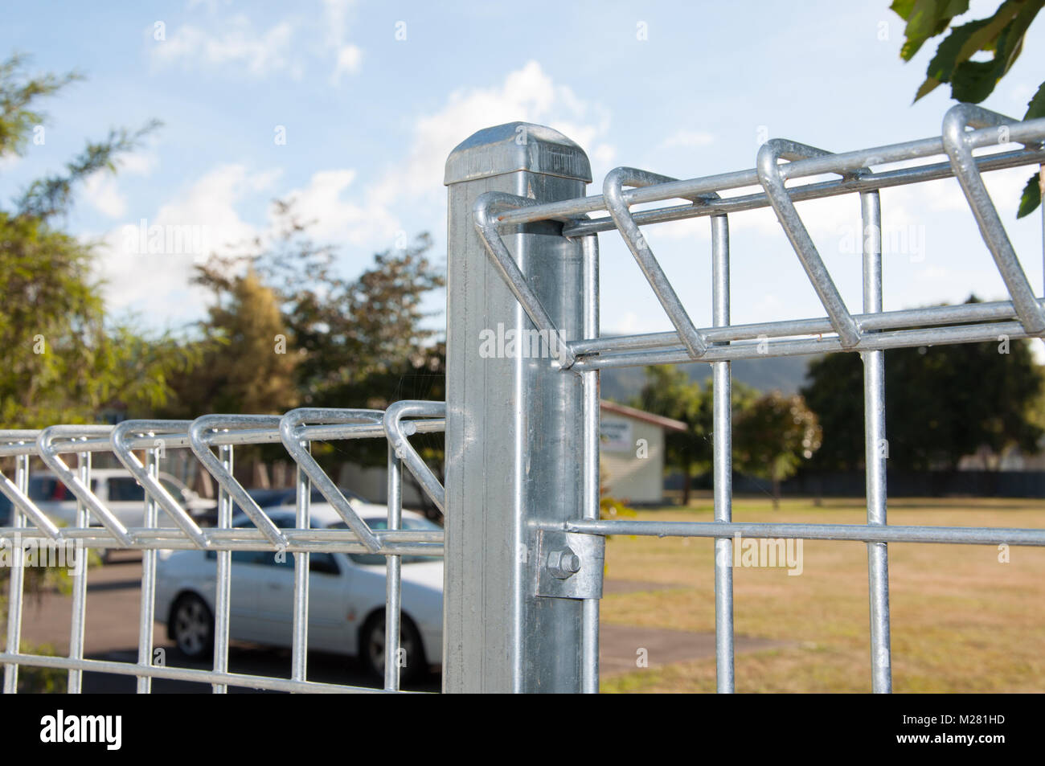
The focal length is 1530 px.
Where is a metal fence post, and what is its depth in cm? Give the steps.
Pixel: (510, 423)
Endpoints: (506, 691), (514, 122)
Size in pixels = sqrt((514 - 506)^2 + (691 - 122)^2) = 569 px
Real size ≈ 29.1 cm
Depth = focal length * real size / size in pixels = 1530 * 29.1 / 569 = 78.2 cm
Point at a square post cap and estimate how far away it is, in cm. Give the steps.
Pixel: (516, 153)
Endpoints: (446, 159), (585, 153)
Size in pixels = sqrt((585 - 446)^2 + (159 - 153)^2) = 139 px
Real size ≈ 7.2 cm
Depth = focal length * real size / size in pixels = 1530 * 7.2 / 139 = 79.3 cm
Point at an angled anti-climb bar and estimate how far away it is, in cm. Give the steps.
Pixel: (803, 234)
Endpoints: (769, 142), (849, 347)
Size in pixels = sqrt((849 - 769)^2 + (347 - 142)^2) = 220 px
Real size ≈ 10.4 cm
Depth = focal length * real size / size in pixels = 1530 * 10.4 / 220 = 72.3 cm
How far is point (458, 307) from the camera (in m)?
0.799
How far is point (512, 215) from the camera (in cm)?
77.8
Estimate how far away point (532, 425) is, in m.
0.780
